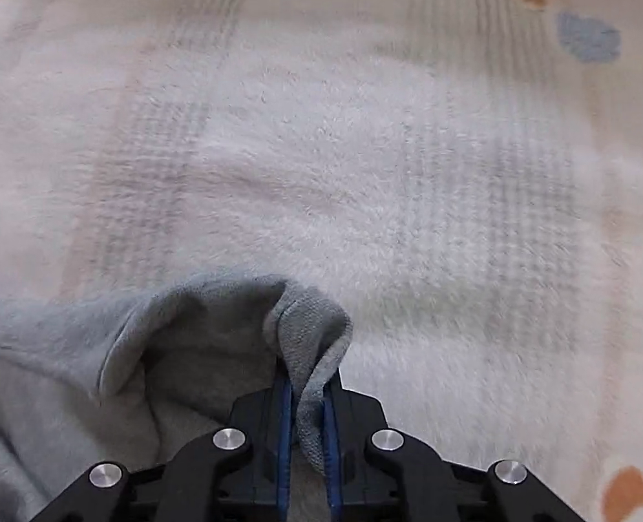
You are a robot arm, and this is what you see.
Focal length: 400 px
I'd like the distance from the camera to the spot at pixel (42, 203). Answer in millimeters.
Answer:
About 202 mm.
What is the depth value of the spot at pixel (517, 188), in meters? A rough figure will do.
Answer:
0.19 m, roughly.
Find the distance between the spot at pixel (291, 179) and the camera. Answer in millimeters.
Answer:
I'd say 195 mm.
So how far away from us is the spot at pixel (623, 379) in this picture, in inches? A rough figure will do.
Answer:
Around 7 in.
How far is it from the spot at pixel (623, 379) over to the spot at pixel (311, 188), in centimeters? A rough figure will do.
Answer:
They're about 20 cm apart.
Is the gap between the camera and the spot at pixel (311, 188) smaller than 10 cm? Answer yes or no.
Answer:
no
